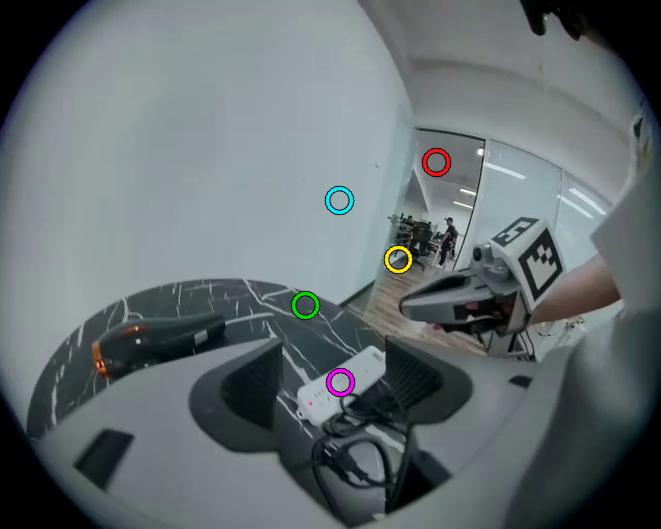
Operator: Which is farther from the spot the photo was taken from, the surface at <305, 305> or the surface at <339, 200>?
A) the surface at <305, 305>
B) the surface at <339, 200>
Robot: B)
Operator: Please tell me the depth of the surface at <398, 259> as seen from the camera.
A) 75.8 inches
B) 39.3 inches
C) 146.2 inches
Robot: C)
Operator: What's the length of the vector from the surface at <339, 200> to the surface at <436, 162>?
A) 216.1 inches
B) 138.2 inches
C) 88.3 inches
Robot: B)
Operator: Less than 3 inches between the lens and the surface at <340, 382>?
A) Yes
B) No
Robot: B)
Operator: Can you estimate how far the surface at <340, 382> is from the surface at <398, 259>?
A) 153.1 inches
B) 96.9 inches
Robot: A)
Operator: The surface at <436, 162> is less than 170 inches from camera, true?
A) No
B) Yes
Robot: B)
